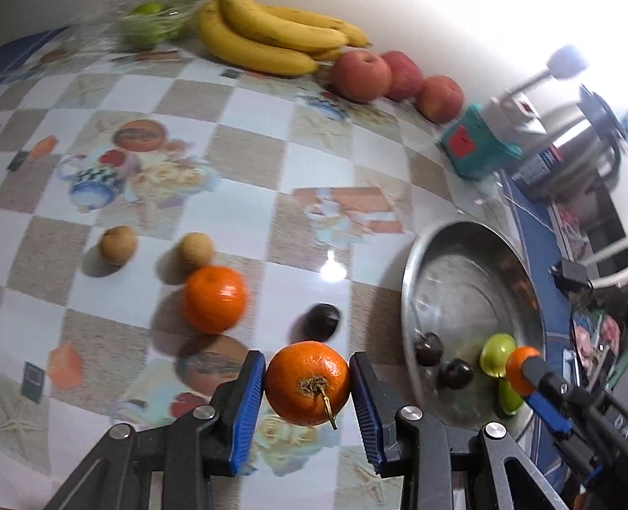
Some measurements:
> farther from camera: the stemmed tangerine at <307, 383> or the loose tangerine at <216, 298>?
The loose tangerine.
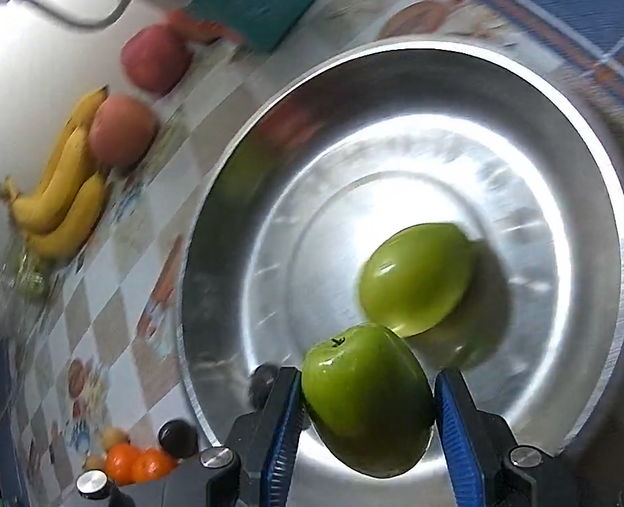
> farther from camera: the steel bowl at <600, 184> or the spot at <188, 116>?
The spot at <188, 116>.
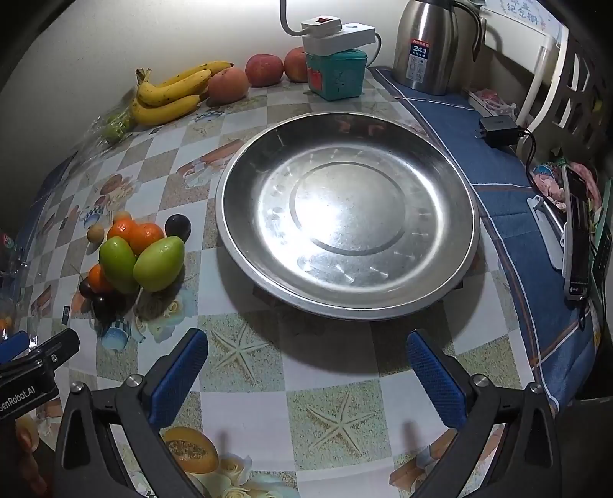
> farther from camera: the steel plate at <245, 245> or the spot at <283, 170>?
The spot at <283, 170>.
